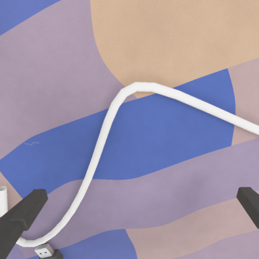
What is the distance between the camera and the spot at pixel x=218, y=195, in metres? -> 0.135 m
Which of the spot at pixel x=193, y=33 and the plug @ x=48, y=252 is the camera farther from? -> the plug @ x=48, y=252
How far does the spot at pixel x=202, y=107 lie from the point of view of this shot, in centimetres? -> 10.2 cm
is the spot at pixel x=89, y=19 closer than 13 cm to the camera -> yes
